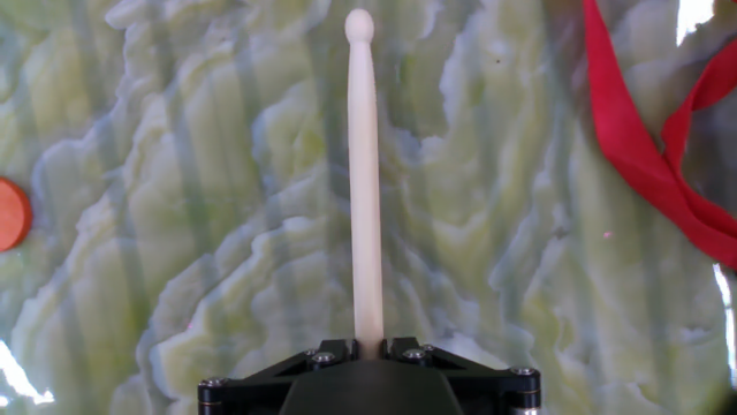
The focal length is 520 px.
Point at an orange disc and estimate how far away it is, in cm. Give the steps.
Location: (16, 213)
Edge pixels: (16, 186), (16, 246)
Apparent span = 246 - 186 = 60 px
Actual span: about 3.2 cm
Depth = focal length * actual span / apparent span = 520 * 3.2 / 60 = 27.7 cm
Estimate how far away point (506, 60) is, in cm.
27.8
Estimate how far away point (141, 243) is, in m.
0.284
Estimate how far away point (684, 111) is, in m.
0.261
